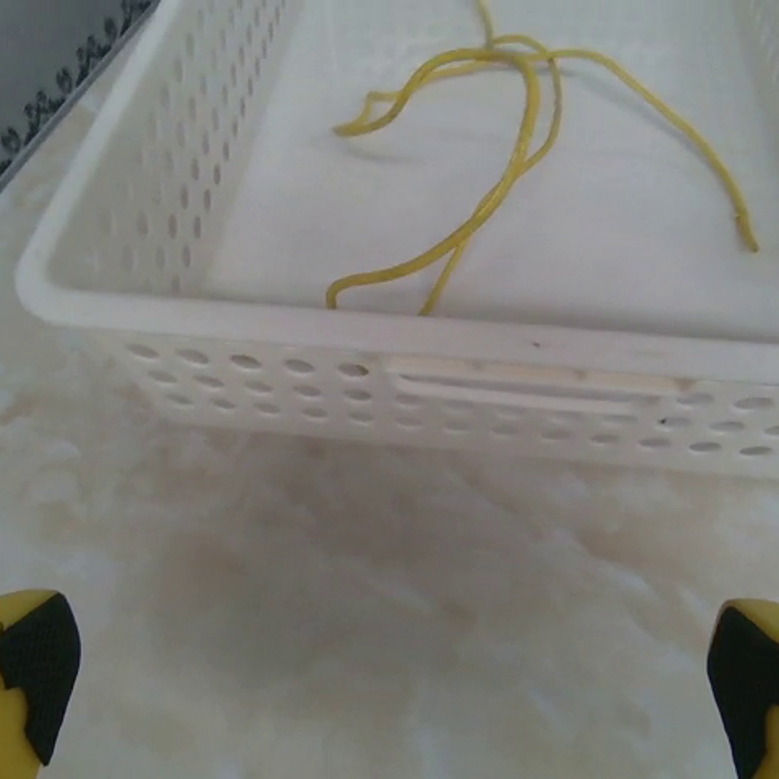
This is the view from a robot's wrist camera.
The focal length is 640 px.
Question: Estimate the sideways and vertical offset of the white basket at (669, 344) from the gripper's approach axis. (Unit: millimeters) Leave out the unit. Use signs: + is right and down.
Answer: [+61, -21]

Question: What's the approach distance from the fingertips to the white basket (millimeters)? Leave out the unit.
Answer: 62

